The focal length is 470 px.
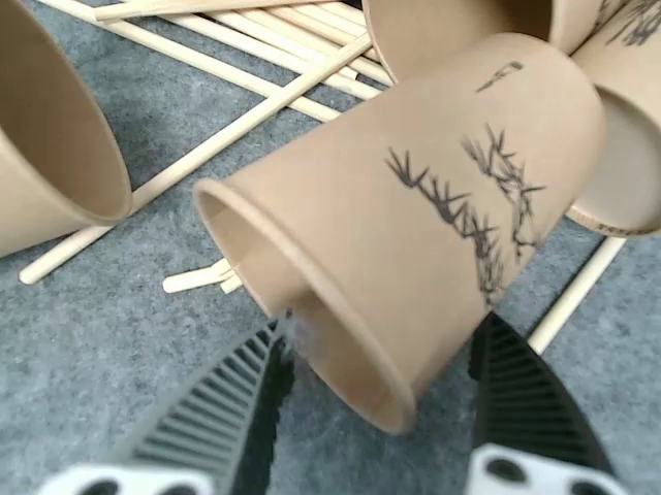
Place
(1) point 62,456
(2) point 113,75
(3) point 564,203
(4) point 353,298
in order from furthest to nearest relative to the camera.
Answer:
(2) point 113,75 → (1) point 62,456 → (3) point 564,203 → (4) point 353,298

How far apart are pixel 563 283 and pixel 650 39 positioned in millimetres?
84

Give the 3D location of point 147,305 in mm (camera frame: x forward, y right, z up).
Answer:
(157, -61, -19)

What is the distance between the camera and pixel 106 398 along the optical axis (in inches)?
5.85

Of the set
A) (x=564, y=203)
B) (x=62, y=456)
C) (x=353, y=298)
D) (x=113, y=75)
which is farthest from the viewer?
(x=113, y=75)

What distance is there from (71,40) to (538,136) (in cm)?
17.5

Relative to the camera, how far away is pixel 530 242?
0.107m

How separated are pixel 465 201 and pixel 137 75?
143 mm

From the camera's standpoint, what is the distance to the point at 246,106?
0.178 metres

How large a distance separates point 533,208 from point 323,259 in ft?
0.179

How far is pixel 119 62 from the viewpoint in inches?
7.10

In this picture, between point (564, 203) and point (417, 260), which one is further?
point (564, 203)

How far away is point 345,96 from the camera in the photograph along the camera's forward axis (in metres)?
0.182

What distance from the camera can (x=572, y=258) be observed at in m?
0.172

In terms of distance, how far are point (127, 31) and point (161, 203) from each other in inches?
2.83

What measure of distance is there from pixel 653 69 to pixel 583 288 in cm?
7.7

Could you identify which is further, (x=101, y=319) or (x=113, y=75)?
(x=113, y=75)

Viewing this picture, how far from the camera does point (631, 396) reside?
0.158m

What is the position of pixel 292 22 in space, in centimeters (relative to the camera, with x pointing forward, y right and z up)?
(18.8, -1.5, 9.1)

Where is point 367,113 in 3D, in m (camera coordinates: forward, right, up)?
(0.102, 0.008, 0.030)

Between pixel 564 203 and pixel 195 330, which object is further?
pixel 195 330

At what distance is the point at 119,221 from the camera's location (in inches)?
5.60

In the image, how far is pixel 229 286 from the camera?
0.521ft
